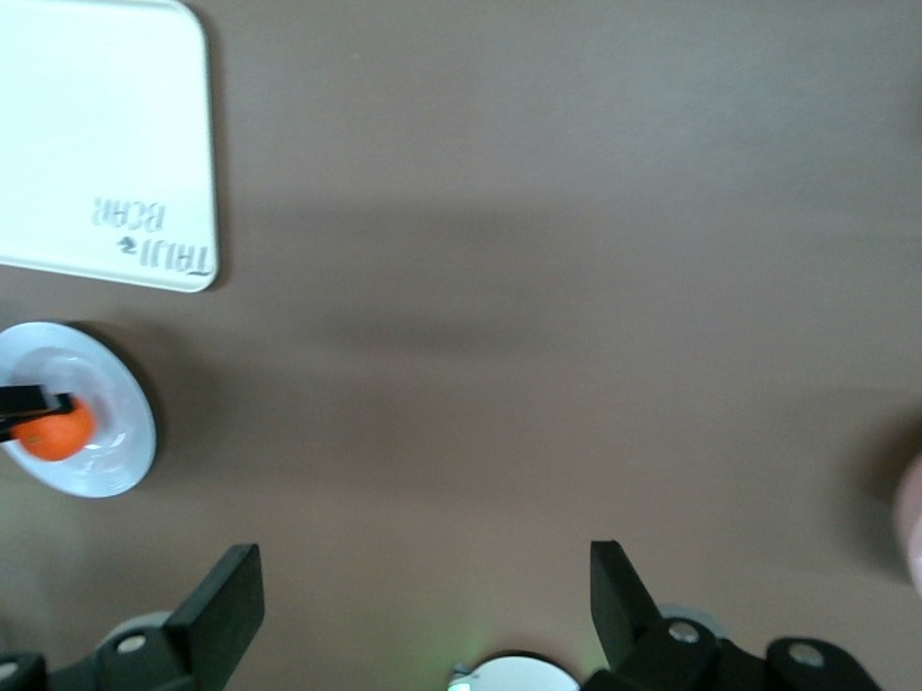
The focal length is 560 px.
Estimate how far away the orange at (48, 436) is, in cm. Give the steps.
Actual size ≈ 8.0 cm
Edge pixels: (26, 449), (91, 415)
Size in the image = √((91 − 26)² + (449 − 415)²) = 73 px
Distance = focal length × actual size / size in the image = 560 × 8.0 / 73 = 61.4 cm
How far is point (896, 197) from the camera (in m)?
0.437
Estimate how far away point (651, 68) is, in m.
0.440
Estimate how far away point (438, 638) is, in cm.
67.5
